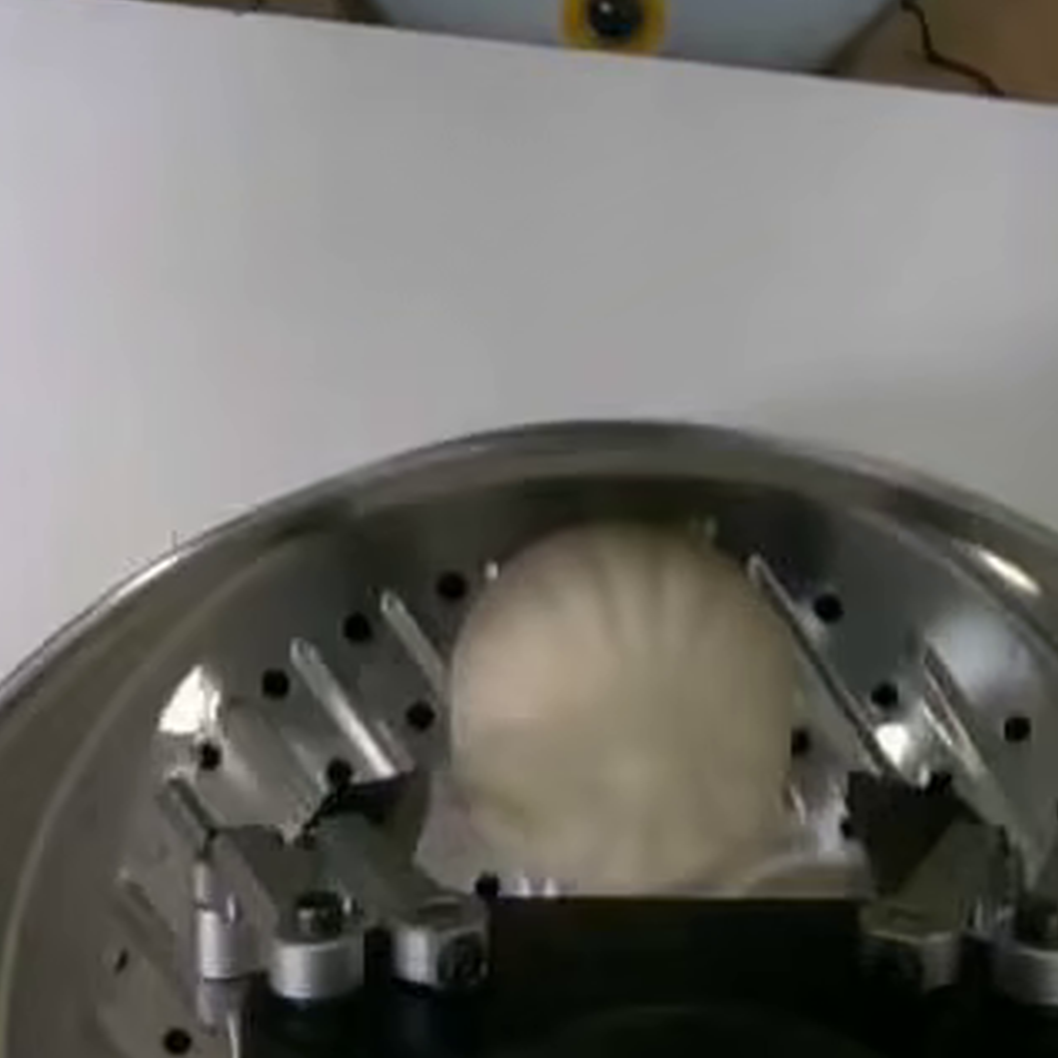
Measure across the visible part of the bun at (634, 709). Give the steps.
True span ≈ 7.7 cm
Endpoints: (448, 709), (799, 709)
Span in the image = 799 - 448 = 351 px
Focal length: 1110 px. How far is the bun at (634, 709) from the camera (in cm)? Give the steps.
Distance from the camera = focal length * true span / span in the image = 1110 * 7.7 / 351 = 24.4 cm
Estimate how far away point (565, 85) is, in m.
0.389
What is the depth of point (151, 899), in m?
0.258
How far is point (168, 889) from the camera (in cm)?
26.1
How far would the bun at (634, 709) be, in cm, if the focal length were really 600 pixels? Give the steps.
Distance from the camera = focal length * true span / span in the image = 600 * 7.7 / 351 = 13.2 cm
